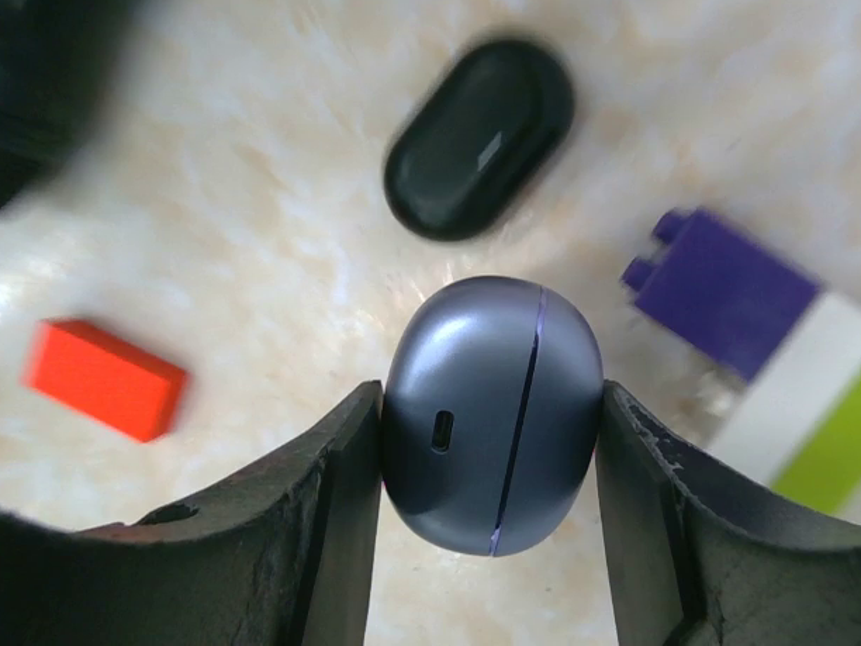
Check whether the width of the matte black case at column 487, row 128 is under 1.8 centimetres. nope
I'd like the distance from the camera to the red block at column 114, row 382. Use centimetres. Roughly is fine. 22 centimetres
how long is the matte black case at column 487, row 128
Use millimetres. 68 millimetres
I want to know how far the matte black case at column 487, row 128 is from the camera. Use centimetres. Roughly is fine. 18 centimetres
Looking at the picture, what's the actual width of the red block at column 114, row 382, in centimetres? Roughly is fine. 3 centimetres
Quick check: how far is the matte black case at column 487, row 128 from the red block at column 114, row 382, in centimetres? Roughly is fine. 16 centimetres
